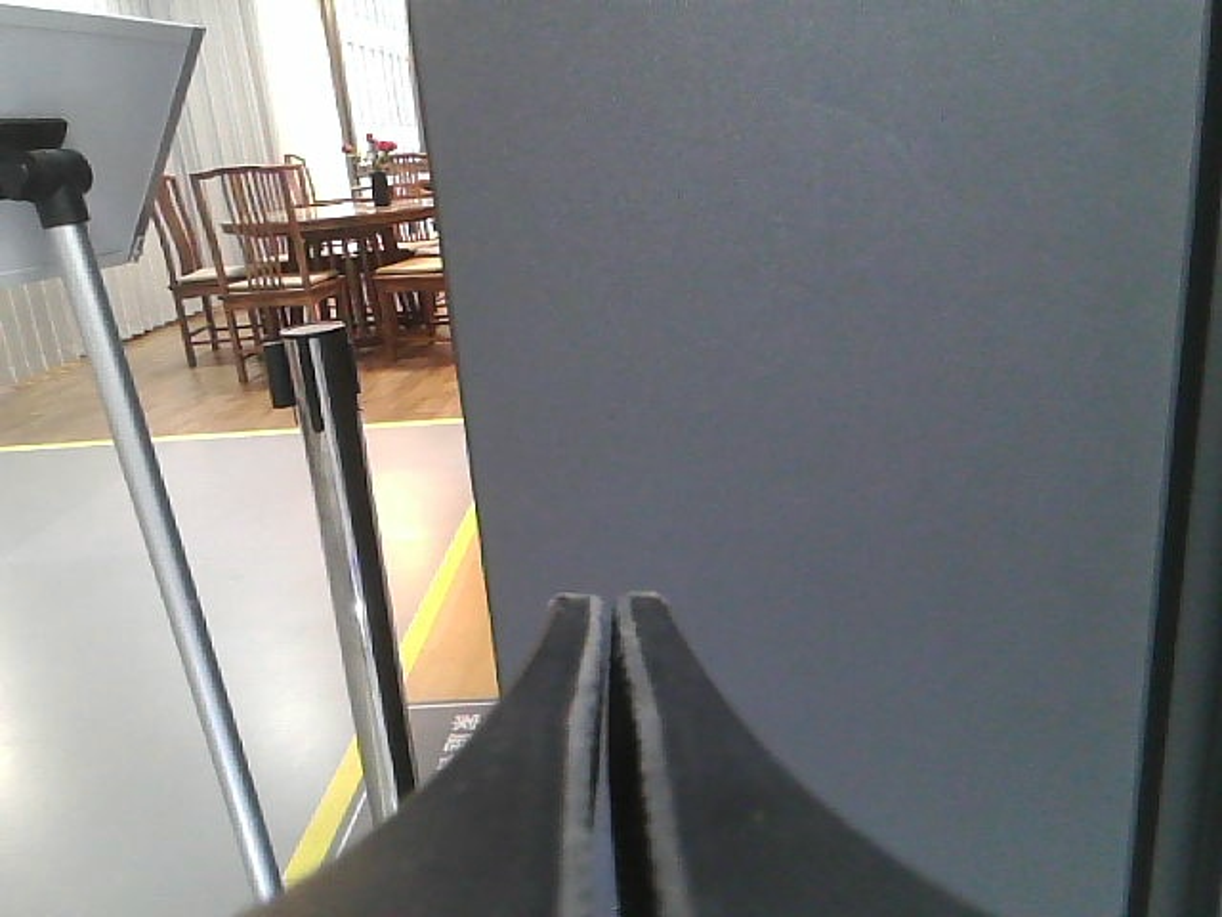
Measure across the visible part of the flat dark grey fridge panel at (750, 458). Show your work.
Physical span ≈ 35.5 cm
Endpoints: (472, 458), (1165, 458)
Span in pixels = 1165 - 472 = 693 px
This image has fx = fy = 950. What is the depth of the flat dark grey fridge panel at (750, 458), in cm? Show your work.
Depth = focal length * physical span / span in pixels = 950 * 35.5 / 693 = 48.7 cm
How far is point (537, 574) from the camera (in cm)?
52.6
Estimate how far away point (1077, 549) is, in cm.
50.3
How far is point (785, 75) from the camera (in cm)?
44.9
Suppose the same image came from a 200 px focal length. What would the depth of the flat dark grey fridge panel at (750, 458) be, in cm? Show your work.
Depth = focal length * physical span / span in pixels = 200 * 35.5 / 693 = 10.2 cm
